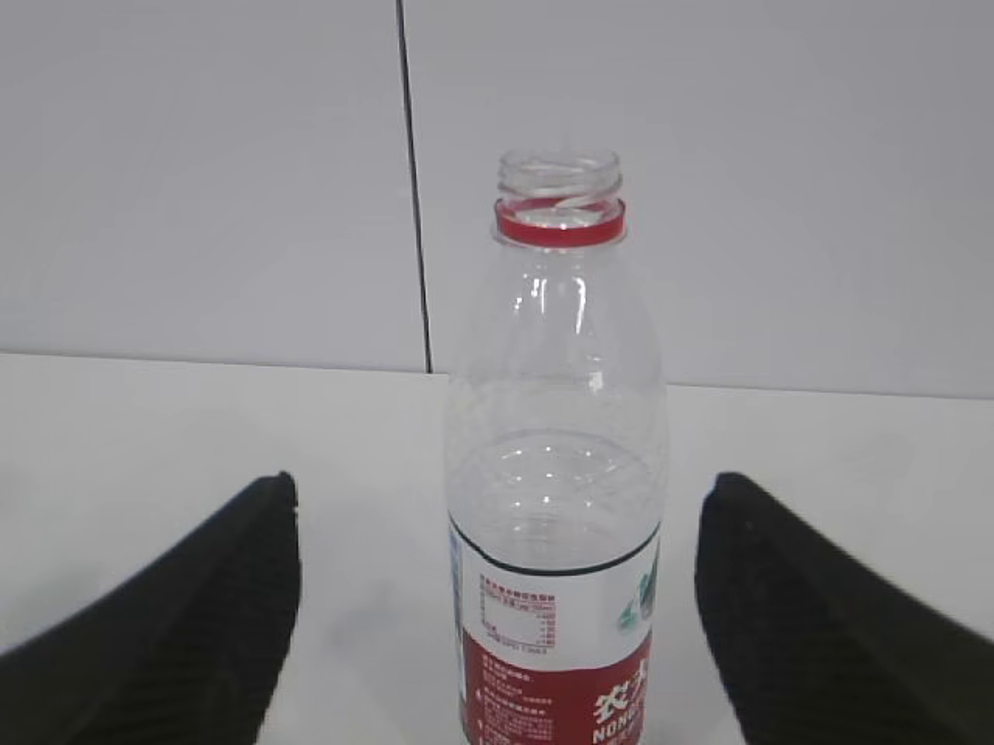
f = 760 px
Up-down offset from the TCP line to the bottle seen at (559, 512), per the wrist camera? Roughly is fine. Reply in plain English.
5 cm down relative to the gripper axis.

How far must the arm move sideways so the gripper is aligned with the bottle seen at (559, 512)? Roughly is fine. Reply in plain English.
2 cm to the right, more or less.

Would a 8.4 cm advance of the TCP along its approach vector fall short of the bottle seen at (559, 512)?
no

